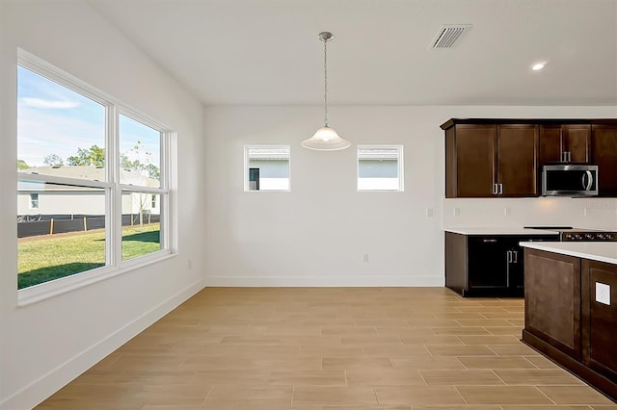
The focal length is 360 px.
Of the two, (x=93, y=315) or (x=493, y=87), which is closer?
(x=93, y=315)

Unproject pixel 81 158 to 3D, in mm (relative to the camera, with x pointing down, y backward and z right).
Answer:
(-376, -2893, -1827)

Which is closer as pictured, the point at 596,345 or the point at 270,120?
the point at 596,345

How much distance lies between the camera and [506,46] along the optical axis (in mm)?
3496

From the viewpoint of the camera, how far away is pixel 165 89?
4.16m

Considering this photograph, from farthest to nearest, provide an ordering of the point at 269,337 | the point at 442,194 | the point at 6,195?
the point at 442,194 > the point at 269,337 > the point at 6,195

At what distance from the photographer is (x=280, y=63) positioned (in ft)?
12.7

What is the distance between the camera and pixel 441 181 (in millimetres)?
5578

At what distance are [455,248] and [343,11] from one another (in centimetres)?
364

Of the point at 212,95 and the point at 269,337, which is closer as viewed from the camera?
the point at 269,337

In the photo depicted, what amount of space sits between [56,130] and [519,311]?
193 inches

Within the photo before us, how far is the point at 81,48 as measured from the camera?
269 cm

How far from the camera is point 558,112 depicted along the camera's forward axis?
18.2ft

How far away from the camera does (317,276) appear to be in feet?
18.4

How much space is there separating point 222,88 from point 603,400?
4.77 metres

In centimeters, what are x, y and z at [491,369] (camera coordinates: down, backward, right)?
(123, -270, 137)

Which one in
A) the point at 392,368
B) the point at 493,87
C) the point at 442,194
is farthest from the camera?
the point at 442,194

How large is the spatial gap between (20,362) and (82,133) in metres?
1.71

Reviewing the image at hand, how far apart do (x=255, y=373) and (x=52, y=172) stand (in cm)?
206

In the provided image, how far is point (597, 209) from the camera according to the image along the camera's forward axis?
18.1ft

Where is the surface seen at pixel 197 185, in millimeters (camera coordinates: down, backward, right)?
(-292, -5316, -1647)

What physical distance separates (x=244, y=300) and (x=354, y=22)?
11.5 ft

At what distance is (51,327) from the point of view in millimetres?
2363
